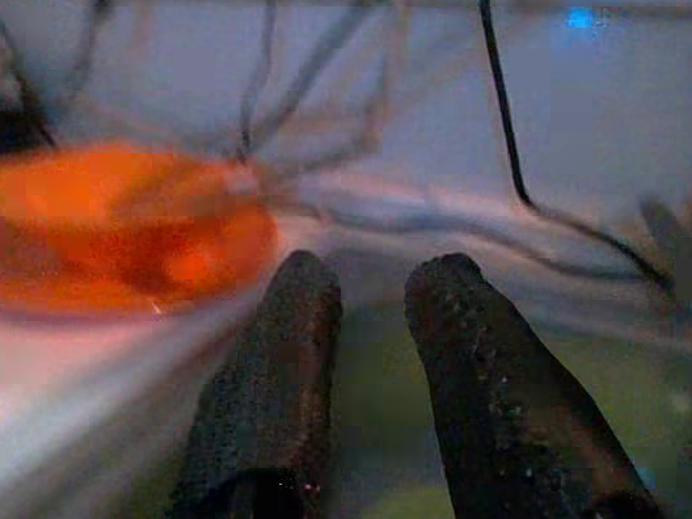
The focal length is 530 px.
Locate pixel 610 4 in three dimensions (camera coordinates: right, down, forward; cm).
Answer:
(18.1, -17.5, 35.1)

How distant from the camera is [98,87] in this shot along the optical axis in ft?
1.804

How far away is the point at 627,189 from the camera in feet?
1.273

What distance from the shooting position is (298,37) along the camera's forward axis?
0.438 m

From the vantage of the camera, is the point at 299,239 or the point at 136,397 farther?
the point at 299,239

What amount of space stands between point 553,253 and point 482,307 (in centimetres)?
36.4

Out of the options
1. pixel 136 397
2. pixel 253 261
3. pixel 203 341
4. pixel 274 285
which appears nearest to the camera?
pixel 274 285

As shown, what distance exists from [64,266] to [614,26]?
1.335 feet

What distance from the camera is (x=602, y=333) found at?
13.73 inches

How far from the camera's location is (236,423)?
6.3 cm

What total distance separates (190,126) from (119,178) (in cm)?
12.1

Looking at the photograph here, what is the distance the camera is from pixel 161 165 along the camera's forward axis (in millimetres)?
426

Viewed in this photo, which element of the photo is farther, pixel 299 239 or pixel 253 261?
pixel 299 239

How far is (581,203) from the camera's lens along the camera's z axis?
15.80 inches

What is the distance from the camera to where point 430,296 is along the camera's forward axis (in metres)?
0.092

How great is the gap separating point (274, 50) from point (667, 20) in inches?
11.79

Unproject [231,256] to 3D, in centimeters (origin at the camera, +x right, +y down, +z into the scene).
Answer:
(-8.1, -0.3, 36.7)

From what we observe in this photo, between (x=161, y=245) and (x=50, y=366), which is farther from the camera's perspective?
(x=161, y=245)

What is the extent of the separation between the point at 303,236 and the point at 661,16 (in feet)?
1.005

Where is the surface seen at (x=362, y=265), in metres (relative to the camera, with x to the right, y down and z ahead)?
(0.012, 0.004, 0.405)

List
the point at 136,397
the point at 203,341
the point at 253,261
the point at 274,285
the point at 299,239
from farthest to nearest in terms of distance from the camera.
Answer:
1. the point at 299,239
2. the point at 253,261
3. the point at 203,341
4. the point at 136,397
5. the point at 274,285

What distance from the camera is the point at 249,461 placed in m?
0.059

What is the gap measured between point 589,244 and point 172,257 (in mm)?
307
